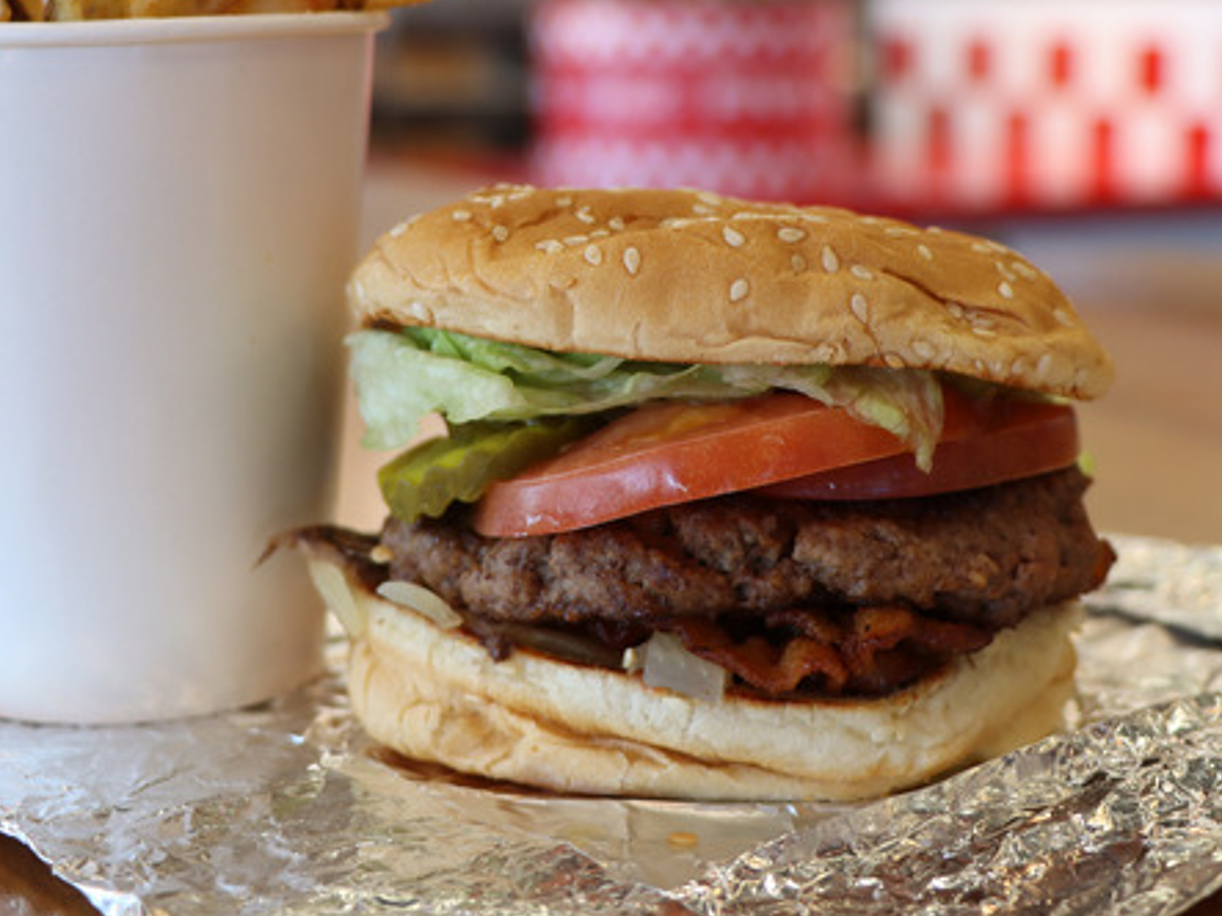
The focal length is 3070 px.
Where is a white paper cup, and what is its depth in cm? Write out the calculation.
Pixel: (114, 343)
Edge pixels: (108, 23), (125, 718)
Apparent span = sqrt((125 - 108)^2 + (718 - 23)^2) = 695 px
True span ≈ 10.7 cm
Distance = focal length * true span / apparent span = 3070 * 10.7 / 695 = 47.3 cm
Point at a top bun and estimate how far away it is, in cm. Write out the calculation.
Pixel: (724, 285)
Edge pixels: (371, 252), (1093, 335)
Apparent span = sqrt((1093 - 371)^2 + (335 - 252)^2) = 727 px
True span ≈ 10.9 cm
Distance = focal length * true span / apparent span = 3070 * 10.9 / 727 = 46.0 cm
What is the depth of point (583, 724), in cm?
46.6
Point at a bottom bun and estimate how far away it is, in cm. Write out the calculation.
Pixel: (682, 732)
Edge pixels: (351, 699), (1063, 727)
Apparent span = sqrt((1063 - 351)^2 + (727 - 699)^2) = 713 px
True span ≈ 10.8 cm
Distance = focal length * true span / apparent span = 3070 * 10.8 / 713 = 46.5 cm
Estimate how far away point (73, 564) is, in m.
0.479
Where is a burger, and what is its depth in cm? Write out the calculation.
Pixel: (707, 500)
Edge pixels: (277, 542), (1104, 542)
Apparent span = 1104 - 277 = 827 px
True span ≈ 12.6 cm
Distance = focal length * true span / apparent span = 3070 * 12.6 / 827 = 46.8 cm
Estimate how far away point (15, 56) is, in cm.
45.8
